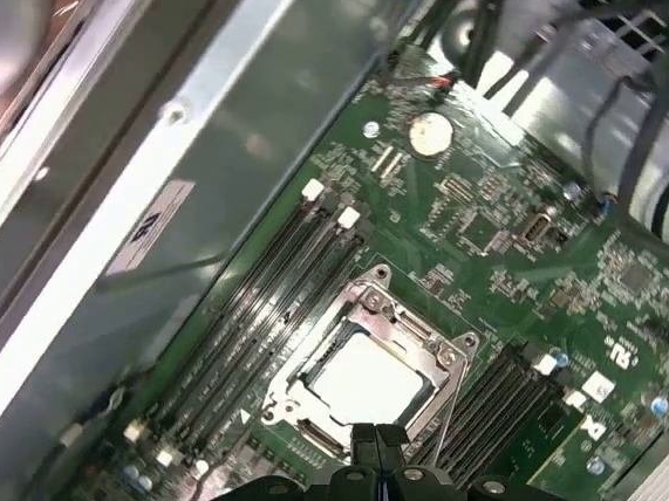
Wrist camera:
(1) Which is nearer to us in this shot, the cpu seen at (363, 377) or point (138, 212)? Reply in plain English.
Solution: Point (138, 212), it seems.
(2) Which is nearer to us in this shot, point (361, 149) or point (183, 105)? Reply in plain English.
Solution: Point (183, 105), it seems.
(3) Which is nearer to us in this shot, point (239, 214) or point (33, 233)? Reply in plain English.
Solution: Point (33, 233), it seems.
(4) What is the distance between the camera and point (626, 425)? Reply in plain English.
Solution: It's 0.229 metres away.
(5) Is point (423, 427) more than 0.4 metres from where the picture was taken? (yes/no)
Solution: no
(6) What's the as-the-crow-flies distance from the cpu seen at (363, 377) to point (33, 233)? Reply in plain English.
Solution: 0.174 metres or so.
